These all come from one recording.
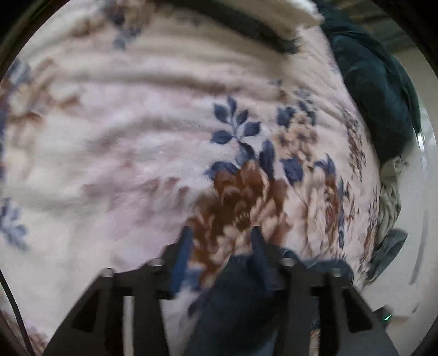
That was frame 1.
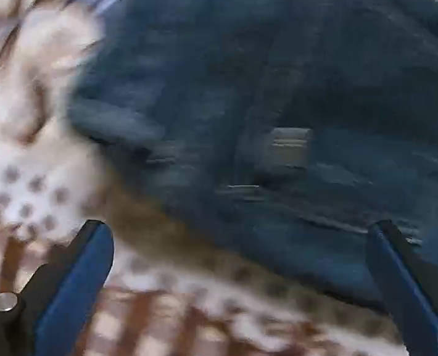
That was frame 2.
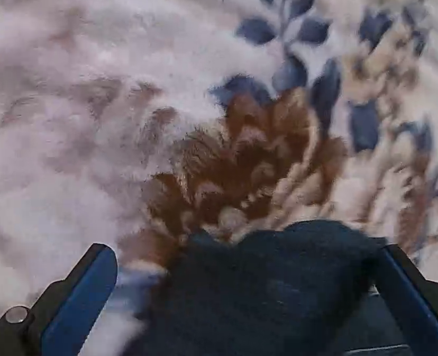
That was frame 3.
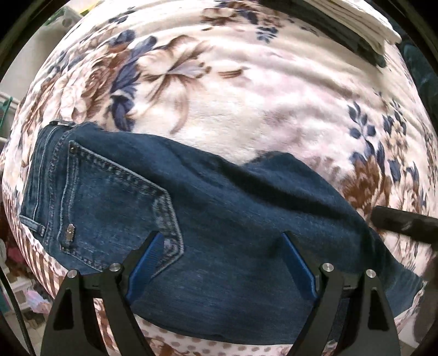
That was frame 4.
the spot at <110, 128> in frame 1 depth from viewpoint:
12.2 centimeters
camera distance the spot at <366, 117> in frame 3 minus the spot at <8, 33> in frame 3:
11.6 centimeters
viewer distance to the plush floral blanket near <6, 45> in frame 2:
23.5 centimeters
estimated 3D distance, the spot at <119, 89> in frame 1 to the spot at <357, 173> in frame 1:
52.2 centimeters
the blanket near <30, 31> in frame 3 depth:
10.4 centimeters
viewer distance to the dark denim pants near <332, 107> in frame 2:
19.4 centimeters
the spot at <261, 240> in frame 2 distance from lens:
19.8 centimeters
